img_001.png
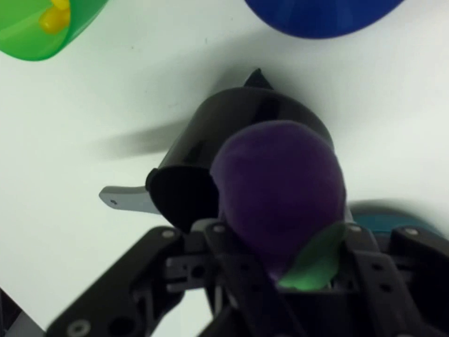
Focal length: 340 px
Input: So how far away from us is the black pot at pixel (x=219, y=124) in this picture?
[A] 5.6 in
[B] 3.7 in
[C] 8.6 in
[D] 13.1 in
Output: C
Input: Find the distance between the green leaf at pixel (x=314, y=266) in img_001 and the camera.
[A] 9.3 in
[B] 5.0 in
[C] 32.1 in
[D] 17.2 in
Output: B
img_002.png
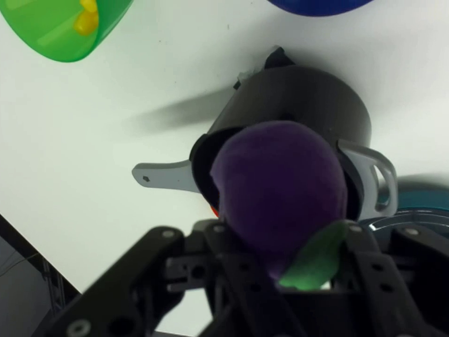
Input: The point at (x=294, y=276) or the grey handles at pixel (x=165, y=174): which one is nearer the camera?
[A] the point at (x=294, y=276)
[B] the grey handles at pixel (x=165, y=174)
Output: A
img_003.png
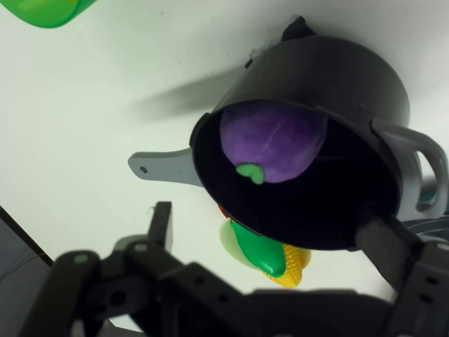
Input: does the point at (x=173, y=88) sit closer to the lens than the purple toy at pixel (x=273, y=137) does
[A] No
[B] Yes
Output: A
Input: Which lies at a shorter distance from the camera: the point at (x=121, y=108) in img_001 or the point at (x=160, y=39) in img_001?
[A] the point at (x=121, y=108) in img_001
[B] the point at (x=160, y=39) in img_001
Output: B
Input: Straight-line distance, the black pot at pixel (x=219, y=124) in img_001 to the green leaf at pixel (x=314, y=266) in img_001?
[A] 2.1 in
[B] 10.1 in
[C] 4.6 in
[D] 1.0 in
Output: C
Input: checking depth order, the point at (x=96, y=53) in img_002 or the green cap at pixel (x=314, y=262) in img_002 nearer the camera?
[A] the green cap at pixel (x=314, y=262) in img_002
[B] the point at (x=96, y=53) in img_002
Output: A
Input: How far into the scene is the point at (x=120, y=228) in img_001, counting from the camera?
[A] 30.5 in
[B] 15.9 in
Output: B
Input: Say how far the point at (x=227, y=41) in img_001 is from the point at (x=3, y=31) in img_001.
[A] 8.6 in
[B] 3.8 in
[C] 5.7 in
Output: C
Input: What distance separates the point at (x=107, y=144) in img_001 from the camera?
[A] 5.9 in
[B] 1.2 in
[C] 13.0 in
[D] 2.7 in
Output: C
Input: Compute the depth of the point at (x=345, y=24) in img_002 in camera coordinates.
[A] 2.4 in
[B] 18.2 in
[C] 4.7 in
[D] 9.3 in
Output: D
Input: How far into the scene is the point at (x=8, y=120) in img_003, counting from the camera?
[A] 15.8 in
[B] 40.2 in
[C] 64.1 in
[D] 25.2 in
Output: A
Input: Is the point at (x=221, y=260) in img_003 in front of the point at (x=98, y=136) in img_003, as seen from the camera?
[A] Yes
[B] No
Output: B
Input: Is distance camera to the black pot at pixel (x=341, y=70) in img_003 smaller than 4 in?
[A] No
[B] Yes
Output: A
